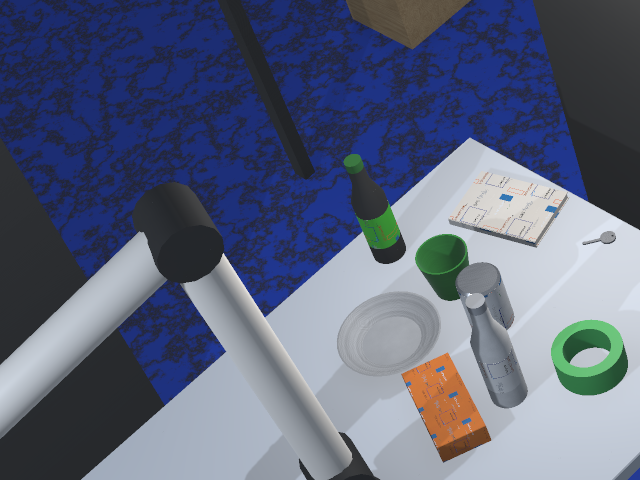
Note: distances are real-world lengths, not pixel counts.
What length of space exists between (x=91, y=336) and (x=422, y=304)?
0.851 meters

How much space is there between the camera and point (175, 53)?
190.12 inches

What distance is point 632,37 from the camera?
2.877 meters

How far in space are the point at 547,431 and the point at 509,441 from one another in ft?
0.199

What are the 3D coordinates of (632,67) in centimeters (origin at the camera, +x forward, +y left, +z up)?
(294.4, -54.7, 30.2)

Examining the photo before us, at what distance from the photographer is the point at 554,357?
8.609ft

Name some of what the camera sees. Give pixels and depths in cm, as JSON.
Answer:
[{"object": "book", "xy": [508, 208], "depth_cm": 291.6}, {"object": "can", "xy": [489, 287], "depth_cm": 267.8}]

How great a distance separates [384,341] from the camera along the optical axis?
281.2cm

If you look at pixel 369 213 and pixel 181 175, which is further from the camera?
pixel 181 175

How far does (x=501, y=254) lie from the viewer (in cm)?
286.9

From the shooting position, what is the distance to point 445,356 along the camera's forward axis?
2.702m

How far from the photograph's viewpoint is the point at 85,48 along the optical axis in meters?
4.979

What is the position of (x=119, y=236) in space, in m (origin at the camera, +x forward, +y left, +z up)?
(4.375, 0.522, 0.009)

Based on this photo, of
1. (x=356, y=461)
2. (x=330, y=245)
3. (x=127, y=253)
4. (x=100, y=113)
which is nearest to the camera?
(x=127, y=253)

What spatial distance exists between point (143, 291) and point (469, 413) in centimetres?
71.5

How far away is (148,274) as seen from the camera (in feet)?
6.848

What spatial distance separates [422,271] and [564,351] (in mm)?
285
